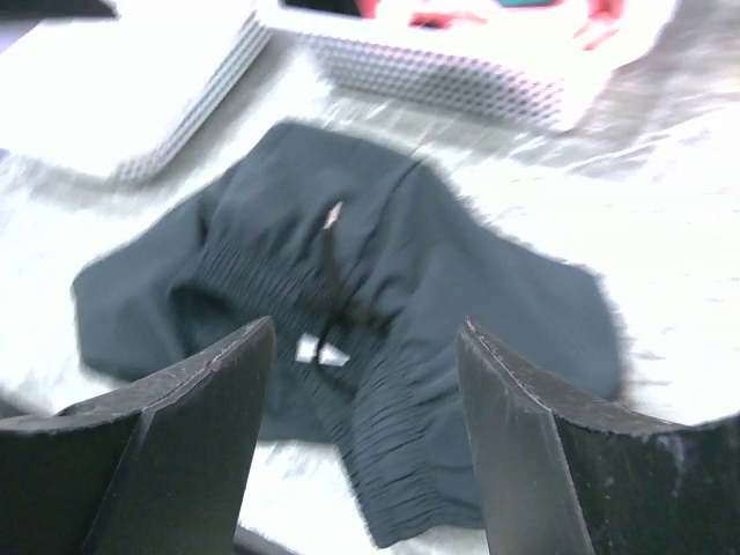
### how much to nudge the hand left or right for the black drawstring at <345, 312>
Approximately 1.9 centimeters left.

